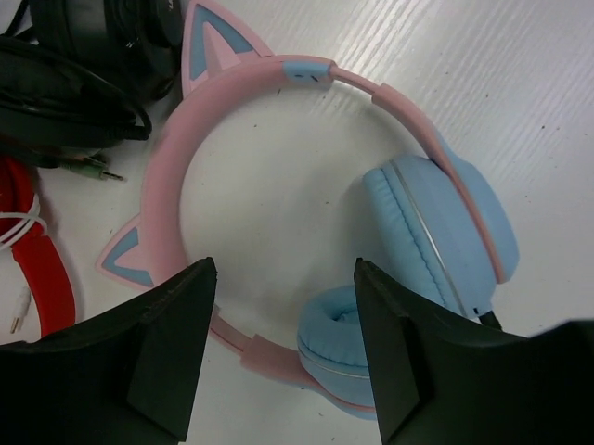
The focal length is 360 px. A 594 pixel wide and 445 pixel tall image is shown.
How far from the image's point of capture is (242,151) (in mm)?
223

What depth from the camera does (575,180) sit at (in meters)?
0.212

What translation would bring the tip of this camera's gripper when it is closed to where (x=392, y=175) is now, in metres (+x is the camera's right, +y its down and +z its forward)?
(0.049, -0.040, 0.020)

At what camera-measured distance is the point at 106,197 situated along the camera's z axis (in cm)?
23.6

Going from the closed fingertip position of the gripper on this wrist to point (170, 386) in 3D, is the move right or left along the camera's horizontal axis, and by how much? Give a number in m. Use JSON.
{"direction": "left", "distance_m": 0.029}

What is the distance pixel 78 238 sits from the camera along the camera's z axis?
0.805ft

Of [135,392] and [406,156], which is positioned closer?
[135,392]

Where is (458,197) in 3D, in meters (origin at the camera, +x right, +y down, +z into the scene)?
(0.069, -0.011, 0.159)

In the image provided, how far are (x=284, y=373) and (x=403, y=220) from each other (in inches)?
4.55

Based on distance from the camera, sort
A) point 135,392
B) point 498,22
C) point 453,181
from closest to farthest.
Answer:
point 135,392
point 453,181
point 498,22

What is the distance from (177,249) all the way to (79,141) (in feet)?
0.292

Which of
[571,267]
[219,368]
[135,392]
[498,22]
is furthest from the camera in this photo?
[219,368]

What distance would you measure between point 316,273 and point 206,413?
5.66 inches

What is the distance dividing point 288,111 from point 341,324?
124 millimetres

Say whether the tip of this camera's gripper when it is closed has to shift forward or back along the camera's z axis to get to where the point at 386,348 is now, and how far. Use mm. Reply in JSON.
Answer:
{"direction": "back", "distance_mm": 49}

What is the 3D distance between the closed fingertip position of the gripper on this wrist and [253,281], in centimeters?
10.0

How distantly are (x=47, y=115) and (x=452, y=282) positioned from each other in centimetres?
18.8

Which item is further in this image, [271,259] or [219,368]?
[219,368]

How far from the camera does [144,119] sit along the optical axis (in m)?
0.164

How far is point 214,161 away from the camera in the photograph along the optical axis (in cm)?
22.5

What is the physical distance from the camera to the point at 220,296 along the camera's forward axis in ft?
0.815

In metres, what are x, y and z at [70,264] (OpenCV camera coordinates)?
(-0.160, 0.029, 0.251)

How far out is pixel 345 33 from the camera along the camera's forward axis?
20.1 cm

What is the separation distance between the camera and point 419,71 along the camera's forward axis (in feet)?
0.667

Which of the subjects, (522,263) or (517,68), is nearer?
(517,68)

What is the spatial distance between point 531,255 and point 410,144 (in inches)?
4.12

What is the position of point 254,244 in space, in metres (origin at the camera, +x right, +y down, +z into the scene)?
(-0.030, 0.014, 0.237)
